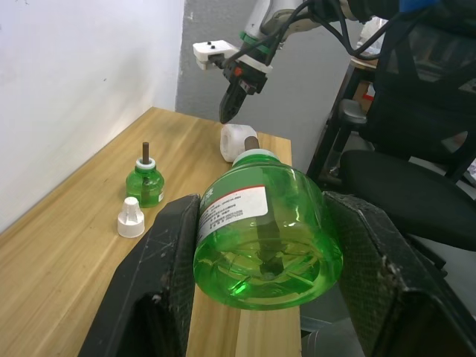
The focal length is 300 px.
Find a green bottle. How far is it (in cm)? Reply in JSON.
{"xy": [268, 254], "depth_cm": 7.6}
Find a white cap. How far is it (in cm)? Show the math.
Pixel: (131, 226)
Edges: (117, 217), (143, 217)
Size in pixels = 143 - 117 = 26 px
Physical size ≈ 2.6 cm
Depth = focal length * physical size / size in pixels = 300 * 2.6 / 26 = 30.0 cm
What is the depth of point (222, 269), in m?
0.08
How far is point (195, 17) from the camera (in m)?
0.66
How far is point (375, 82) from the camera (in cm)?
104.5
